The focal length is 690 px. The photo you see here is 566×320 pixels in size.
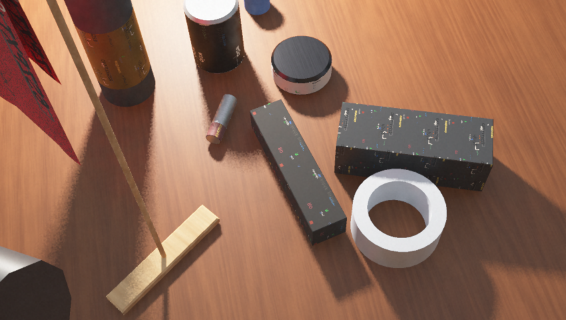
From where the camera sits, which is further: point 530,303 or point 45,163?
point 45,163

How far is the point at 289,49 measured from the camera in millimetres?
965

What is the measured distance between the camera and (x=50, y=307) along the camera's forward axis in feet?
0.984

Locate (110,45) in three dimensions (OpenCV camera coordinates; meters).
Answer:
(-0.214, -0.142, 0.857)

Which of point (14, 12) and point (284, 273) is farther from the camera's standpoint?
point (284, 273)

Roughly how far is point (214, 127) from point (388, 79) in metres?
0.256

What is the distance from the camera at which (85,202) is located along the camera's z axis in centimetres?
88.8

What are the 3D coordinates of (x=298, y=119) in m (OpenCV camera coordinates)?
(0.021, -0.056, 0.945)

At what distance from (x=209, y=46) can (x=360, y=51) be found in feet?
0.728

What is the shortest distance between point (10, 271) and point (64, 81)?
77.5 centimetres

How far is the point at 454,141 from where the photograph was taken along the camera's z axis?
841mm

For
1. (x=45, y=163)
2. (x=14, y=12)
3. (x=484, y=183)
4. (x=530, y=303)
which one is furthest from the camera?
(x=45, y=163)

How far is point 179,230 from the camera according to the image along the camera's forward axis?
849mm

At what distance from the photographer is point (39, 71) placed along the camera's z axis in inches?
39.53

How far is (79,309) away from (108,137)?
29.8 cm

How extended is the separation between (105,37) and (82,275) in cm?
29.0

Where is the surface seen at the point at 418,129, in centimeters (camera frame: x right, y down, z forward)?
(16.6, -3.8, 85.2)

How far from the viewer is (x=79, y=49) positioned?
3.359 ft

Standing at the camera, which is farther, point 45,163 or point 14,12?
point 45,163

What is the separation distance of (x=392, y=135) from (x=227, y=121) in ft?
0.738

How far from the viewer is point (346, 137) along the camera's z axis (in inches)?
33.41

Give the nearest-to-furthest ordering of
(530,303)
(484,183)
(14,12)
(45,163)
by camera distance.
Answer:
1. (14,12)
2. (530,303)
3. (484,183)
4. (45,163)

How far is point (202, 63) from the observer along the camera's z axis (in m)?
0.975
